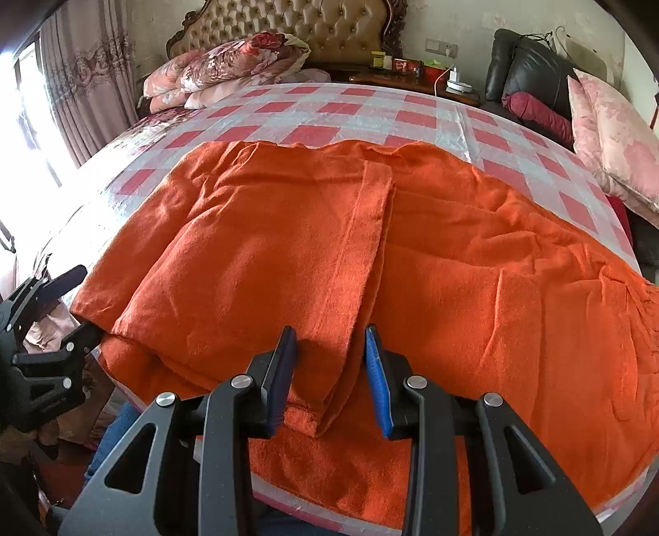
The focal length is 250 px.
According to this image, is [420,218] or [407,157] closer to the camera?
[420,218]

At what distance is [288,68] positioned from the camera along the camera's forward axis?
1.01 metres

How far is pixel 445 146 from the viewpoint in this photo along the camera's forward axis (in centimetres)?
24.4

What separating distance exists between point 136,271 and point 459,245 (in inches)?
8.50

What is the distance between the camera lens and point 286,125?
0.29 m

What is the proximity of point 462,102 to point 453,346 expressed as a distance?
110.3cm

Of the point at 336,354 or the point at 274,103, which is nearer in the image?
the point at 336,354

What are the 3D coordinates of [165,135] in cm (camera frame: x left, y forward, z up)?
(31.1, 35.3, 26.3)

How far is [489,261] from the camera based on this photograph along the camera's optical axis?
0.441 feet

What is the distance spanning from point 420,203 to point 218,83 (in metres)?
1.34

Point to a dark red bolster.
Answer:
(539,116)

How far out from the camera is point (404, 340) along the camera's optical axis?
113mm

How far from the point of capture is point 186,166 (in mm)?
202

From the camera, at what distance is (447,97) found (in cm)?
78.5

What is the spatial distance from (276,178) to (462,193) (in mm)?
143

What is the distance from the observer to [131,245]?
15.0cm

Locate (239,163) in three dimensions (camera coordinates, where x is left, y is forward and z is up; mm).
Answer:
(76, 189, 92)

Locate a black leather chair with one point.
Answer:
[531,70]

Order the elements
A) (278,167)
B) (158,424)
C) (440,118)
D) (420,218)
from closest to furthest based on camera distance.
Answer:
(158,424), (420,218), (278,167), (440,118)
